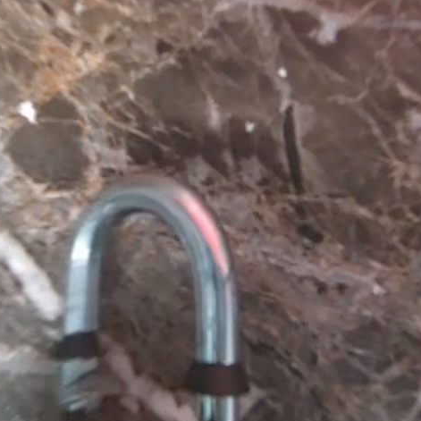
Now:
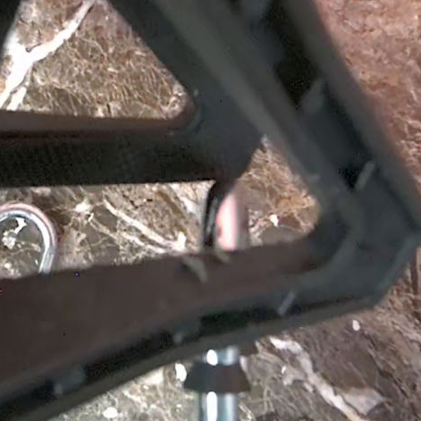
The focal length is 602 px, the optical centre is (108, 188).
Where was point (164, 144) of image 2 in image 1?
moved
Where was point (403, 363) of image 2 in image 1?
[291, 322]
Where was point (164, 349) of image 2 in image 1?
moved
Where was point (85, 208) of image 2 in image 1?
out of view
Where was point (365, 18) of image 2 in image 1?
out of view
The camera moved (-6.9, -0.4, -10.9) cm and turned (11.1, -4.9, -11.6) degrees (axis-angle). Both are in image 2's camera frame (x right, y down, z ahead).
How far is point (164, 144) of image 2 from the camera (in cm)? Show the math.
Match in image 1: it moved, so can't triangulate
Estimated depth ≈ 10.6 cm
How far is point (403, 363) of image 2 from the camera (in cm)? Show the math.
Match in image 1: (291, 322)
Lens distortion: small, but non-square pixels can throw off triangulation
Estimated depth ≈ 21.9 cm
